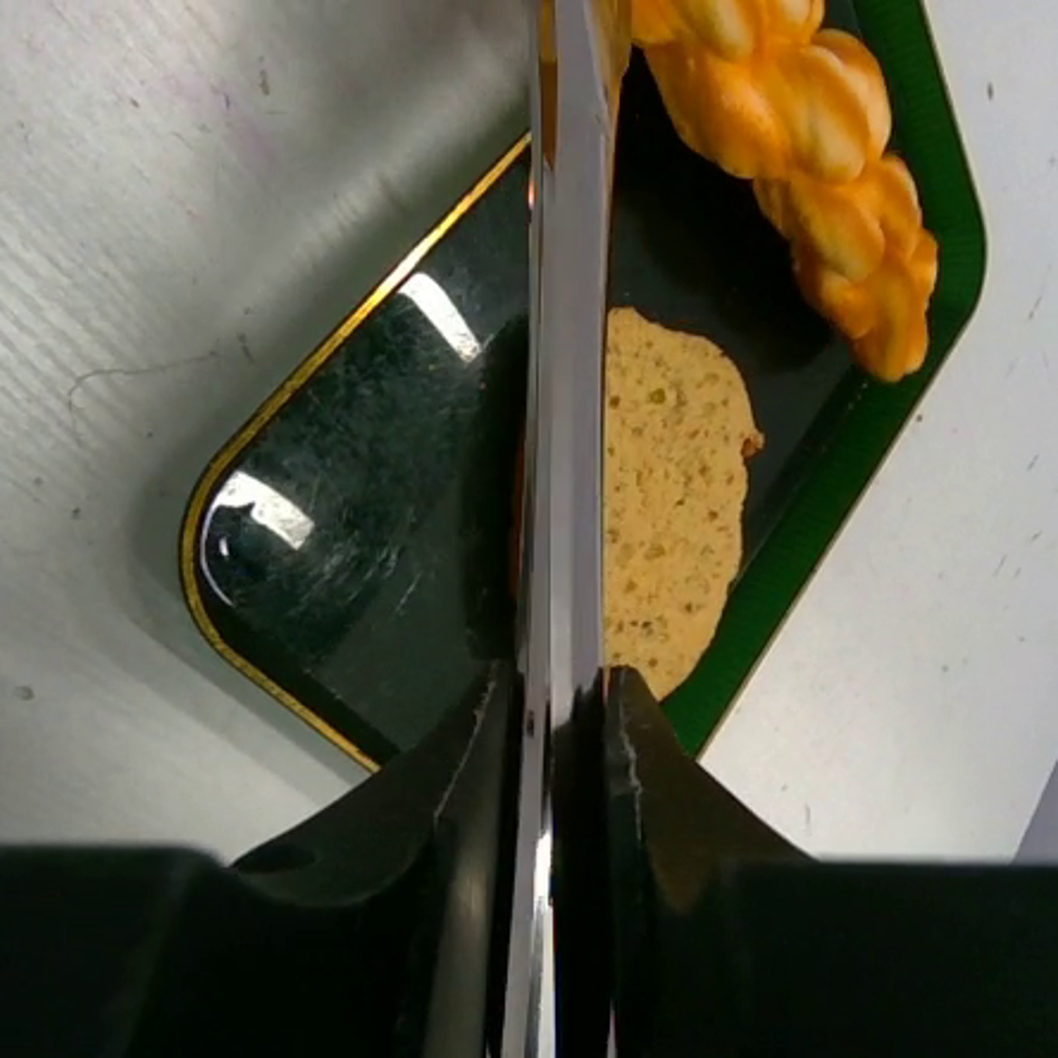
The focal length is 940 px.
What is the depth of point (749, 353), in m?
0.322
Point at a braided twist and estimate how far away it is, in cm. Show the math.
Pixel: (773, 96)
Edges: (756, 198), (885, 97)
Size in pixels = √((885 − 756)² + (198 − 97)²) = 164 px
Real size ≈ 4.5 cm
Distance from the camera = focal length × real size / size in pixels = 940 × 4.5 / 164 = 25.8 cm
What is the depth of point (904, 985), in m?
0.031
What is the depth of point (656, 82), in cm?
24.9
